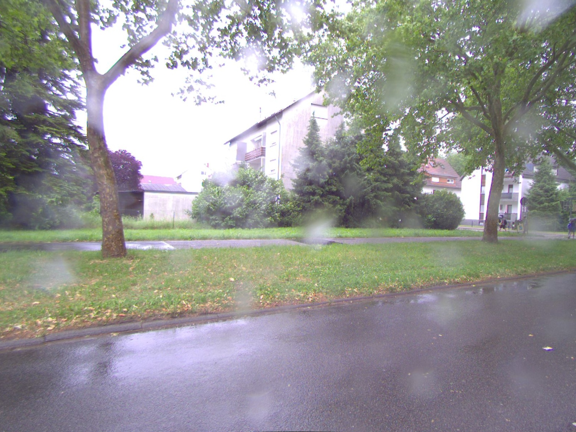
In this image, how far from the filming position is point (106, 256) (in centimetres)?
801

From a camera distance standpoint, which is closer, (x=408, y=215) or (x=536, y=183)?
(x=408, y=215)

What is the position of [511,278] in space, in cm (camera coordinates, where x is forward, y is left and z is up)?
(944, -609, -164)

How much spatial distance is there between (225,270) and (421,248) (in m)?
7.83

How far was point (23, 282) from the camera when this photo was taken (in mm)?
5870

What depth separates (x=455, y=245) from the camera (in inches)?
522

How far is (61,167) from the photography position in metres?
19.5

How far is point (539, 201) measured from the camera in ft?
145

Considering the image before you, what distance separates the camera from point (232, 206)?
79.7 feet

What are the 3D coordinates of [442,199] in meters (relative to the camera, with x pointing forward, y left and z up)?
(34.34, -15.25, 1.54)

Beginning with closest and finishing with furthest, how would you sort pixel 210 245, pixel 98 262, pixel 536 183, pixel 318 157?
pixel 98 262
pixel 210 245
pixel 318 157
pixel 536 183

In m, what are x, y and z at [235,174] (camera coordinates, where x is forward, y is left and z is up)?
(26.65, 3.92, 3.01)

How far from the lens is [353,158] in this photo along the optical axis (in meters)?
31.3

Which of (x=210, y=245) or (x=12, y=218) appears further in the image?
(x=12, y=218)

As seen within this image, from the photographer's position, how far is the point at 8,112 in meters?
17.8

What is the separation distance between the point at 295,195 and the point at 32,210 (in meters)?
17.9

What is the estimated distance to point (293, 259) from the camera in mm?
9038

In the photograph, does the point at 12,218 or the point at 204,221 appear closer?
the point at 12,218

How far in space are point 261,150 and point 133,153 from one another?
25217 millimetres

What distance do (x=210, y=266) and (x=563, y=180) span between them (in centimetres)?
6297

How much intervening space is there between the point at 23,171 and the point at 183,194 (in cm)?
1018

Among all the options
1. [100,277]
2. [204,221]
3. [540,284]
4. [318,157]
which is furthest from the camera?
[318,157]

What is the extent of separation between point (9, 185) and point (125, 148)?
37.6 m
